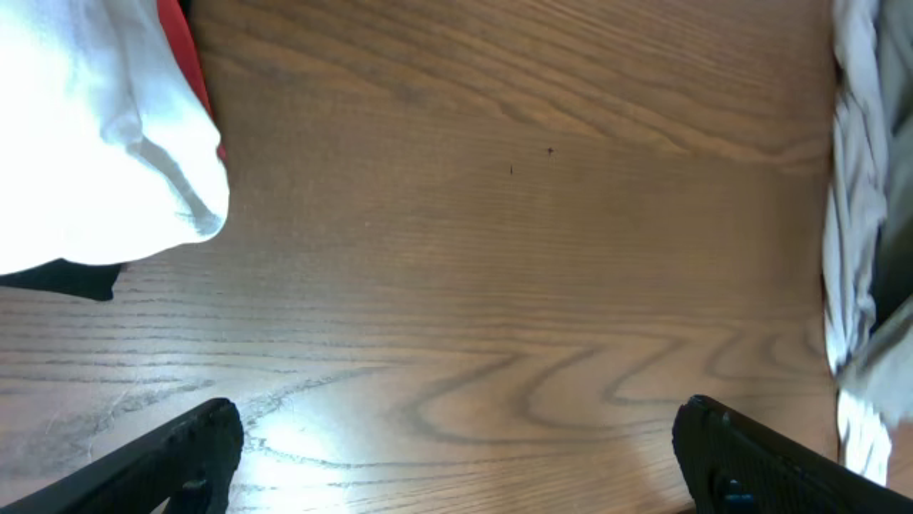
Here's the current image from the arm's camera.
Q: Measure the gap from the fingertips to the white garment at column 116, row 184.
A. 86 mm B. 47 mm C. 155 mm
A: C. 155 mm
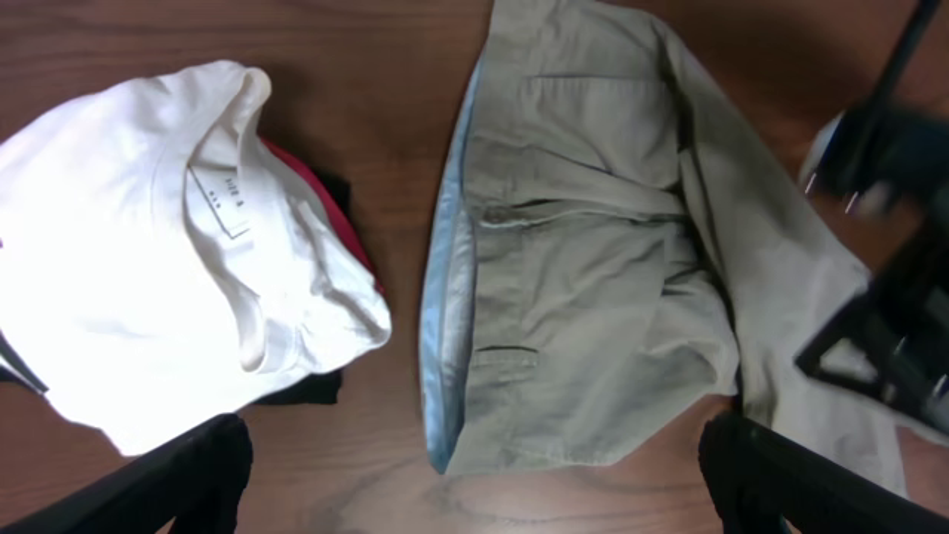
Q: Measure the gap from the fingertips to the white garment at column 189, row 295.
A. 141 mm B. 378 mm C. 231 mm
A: C. 231 mm
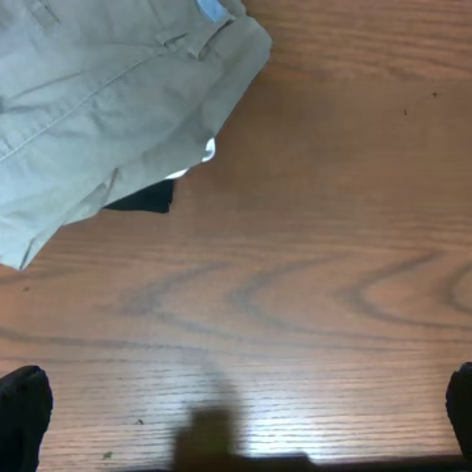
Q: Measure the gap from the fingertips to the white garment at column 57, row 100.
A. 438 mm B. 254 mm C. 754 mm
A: B. 254 mm
